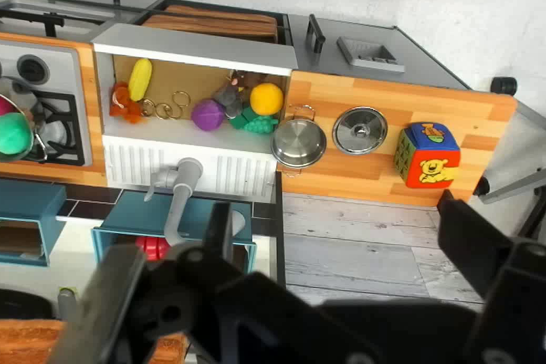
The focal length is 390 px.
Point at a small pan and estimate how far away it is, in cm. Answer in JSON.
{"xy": [299, 142], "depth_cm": 68.1}
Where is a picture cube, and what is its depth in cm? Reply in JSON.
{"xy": [428, 155], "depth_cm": 62.2}
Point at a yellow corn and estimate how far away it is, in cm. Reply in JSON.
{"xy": [140, 79], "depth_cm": 72.0}
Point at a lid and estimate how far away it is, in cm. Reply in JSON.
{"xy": [359, 130], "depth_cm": 67.8}
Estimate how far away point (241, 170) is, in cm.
72.1
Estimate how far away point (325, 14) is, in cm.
114.1
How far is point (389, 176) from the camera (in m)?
0.733
